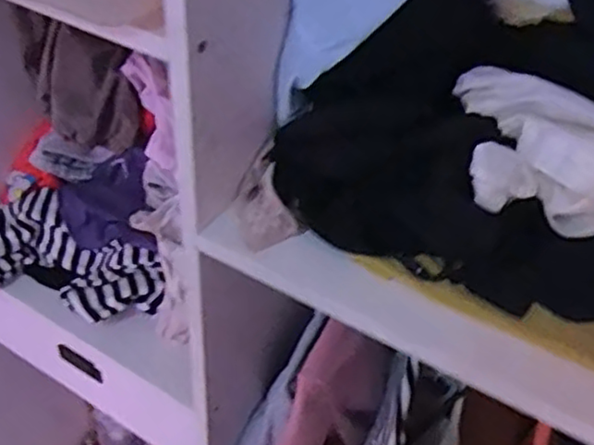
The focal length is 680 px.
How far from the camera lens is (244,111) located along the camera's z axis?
1.739ft

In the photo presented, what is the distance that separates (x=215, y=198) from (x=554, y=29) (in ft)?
0.99

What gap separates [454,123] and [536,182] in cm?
7.2

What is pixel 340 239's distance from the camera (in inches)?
20.27

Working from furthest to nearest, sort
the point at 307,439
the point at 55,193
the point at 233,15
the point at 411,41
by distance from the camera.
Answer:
the point at 55,193
the point at 307,439
the point at 411,41
the point at 233,15

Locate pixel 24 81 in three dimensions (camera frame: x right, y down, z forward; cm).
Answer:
(-31.8, -16.5, 78.2)

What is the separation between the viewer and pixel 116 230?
837 mm

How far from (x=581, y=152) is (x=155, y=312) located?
1.737ft

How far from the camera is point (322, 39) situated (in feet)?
1.70

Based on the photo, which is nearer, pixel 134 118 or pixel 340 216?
pixel 340 216

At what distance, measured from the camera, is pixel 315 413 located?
29.70 inches

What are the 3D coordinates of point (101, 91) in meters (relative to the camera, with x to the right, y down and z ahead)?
(-0.225, -0.150, 0.774)

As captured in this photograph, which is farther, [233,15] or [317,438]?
[317,438]

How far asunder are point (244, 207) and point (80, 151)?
0.38 meters

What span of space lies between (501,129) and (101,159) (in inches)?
21.08

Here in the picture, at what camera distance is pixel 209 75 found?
1.539 feet

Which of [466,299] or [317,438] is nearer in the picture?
[466,299]

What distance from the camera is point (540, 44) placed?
56.5 cm

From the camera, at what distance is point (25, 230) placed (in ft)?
2.79

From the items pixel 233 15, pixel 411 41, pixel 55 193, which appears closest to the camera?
pixel 233 15

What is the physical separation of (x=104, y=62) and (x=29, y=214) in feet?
0.73

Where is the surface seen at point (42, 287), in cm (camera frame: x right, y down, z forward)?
(-32.3, 8.3, 85.5)

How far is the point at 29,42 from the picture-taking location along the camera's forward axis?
75.3cm
